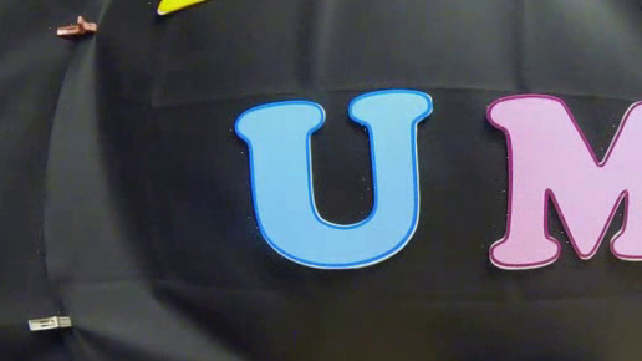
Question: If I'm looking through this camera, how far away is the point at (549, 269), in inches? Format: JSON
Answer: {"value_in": 21.5}

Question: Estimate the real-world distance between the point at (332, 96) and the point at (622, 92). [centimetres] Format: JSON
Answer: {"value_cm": 48.5}

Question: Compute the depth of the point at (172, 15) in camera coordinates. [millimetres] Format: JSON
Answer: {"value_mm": 820}

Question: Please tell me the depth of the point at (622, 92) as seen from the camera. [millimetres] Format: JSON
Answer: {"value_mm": 499}

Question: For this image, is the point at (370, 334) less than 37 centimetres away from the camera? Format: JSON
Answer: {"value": false}

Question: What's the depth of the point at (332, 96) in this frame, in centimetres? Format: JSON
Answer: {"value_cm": 66.9}

